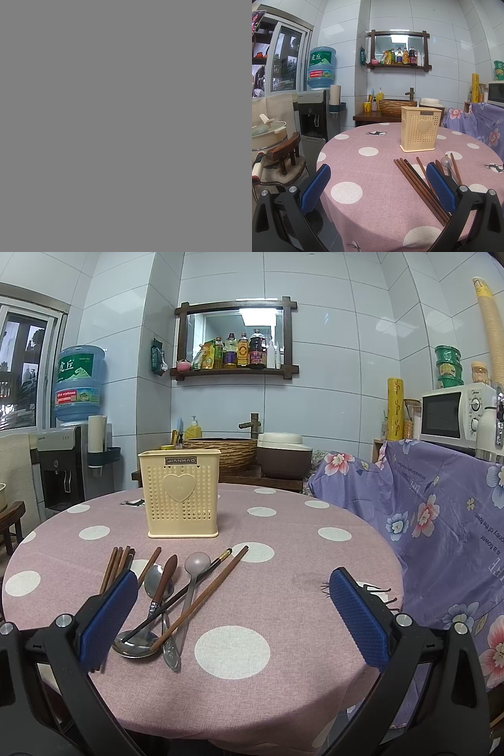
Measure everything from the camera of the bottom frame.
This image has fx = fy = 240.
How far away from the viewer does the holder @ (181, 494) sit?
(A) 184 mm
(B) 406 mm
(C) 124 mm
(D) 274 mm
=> (B) 406 mm
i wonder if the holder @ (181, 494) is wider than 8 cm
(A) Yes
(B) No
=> (A) Yes
